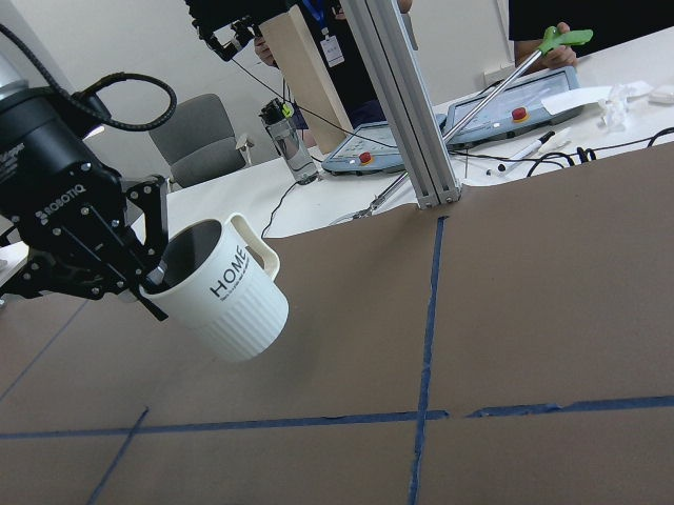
### Check which of the surface at x=301, y=34 and the surface at x=490, y=266 is farther from the camera.
1: the surface at x=490, y=266 2: the surface at x=301, y=34
2: the surface at x=301, y=34

### Looking at this photo, what's the depth of the surface at x=81, y=340?
1: 26.1 cm 2: 172.9 cm 3: 49.0 cm 4: 92.1 cm
4: 92.1 cm

### How far away from the viewer does the surface at x=535, y=150 sit?
1: 96.2 cm 2: 960.4 cm 3: 446.1 cm 4: 207.2 cm
1: 96.2 cm

### From the camera, how far is the surface at x=235, y=382?
1: 64.0 cm 2: 19.2 cm 3: 35.0 cm
1: 64.0 cm

### How far is the surface at x=608, y=220 from where the picture was taken?
1: 171.1 cm 2: 83.7 cm 3: 58.5 cm 4: 119.7 cm
3: 58.5 cm

### Q: distance between the surface at x=608, y=220 and the surface at x=81, y=340?
1: 21.8 cm 2: 90.1 cm 3: 44.4 cm 4: 10.8 cm
2: 90.1 cm

### Estimate the distance between the camera and the surface at x=596, y=129.
1: 151.2 cm 2: 93.8 cm
2: 93.8 cm

### how far away is the surface at x=235, y=382 from the surface at x=490, y=266
1: 71.7 cm 2: 36.1 cm 3: 50.8 cm
2: 36.1 cm

